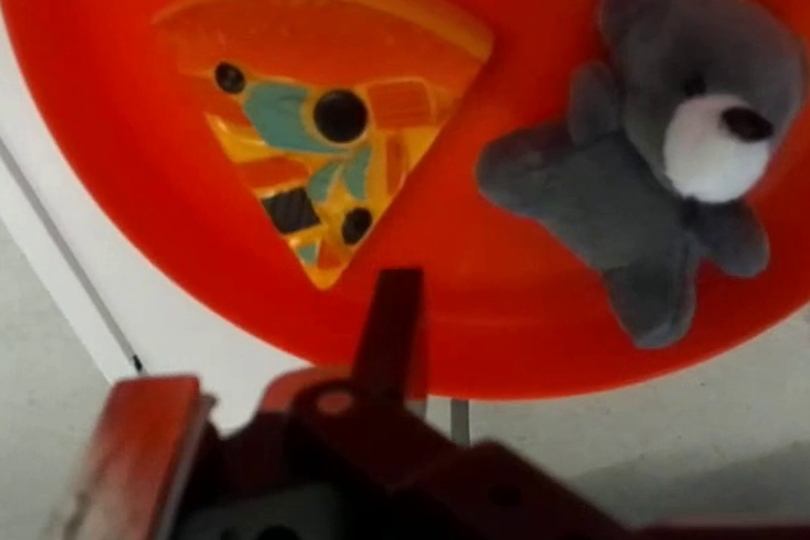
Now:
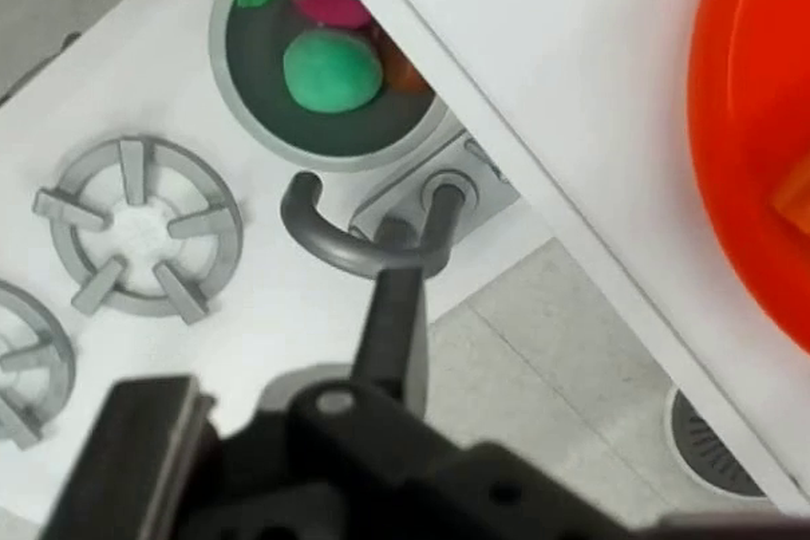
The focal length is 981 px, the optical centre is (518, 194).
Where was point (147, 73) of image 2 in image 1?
out of view
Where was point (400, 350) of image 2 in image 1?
on the gripper
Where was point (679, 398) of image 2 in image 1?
hidden
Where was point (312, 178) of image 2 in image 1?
out of view
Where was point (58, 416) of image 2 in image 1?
out of view
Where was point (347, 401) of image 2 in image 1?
on the gripper
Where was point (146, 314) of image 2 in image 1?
out of view
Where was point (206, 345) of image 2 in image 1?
out of view
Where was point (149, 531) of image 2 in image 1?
on the gripper
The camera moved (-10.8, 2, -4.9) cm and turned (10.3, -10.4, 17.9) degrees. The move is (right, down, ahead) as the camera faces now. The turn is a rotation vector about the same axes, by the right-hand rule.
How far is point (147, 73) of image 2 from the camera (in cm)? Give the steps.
Same point in image 1: out of view, so can't triangulate
Estimated depth: about 66.9 cm
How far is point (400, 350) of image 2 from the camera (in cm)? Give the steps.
Same point in image 1: it moves with the camera, so can't triangulate
Estimated depth: about 12.8 cm
